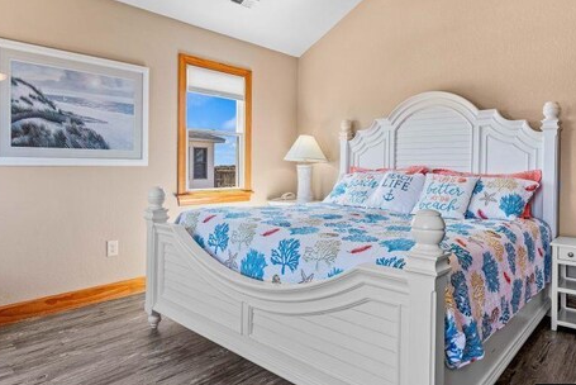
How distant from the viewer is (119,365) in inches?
97.3

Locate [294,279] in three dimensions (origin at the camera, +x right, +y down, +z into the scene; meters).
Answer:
(0.03, 0.41, 2.06)

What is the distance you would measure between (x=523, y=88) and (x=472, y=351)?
8.04ft

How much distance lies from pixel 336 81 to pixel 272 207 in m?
1.89

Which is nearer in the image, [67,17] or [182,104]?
[67,17]

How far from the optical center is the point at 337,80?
453cm

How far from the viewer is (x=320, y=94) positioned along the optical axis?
471 cm

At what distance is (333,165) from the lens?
465 cm

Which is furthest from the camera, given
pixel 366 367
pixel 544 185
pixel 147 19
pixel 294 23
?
pixel 294 23

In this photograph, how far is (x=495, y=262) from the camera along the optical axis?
80.0 inches

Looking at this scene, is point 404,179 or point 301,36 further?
point 301,36

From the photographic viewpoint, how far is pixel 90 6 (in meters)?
3.31

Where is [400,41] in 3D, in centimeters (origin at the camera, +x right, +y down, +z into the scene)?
(109, -146, 396)

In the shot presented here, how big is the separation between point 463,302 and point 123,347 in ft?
6.67

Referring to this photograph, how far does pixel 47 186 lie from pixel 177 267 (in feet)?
4.05

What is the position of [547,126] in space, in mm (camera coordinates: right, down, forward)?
(1919, -491, 3025)

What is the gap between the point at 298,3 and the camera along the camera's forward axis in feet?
13.1

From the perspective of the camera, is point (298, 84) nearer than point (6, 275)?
No

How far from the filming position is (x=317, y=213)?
294 cm

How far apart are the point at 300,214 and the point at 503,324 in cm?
133

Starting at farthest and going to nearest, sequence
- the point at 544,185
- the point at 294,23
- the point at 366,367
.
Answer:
the point at 294,23 > the point at 544,185 > the point at 366,367

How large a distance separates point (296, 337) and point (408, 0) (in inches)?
128

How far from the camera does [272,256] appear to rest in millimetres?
2170
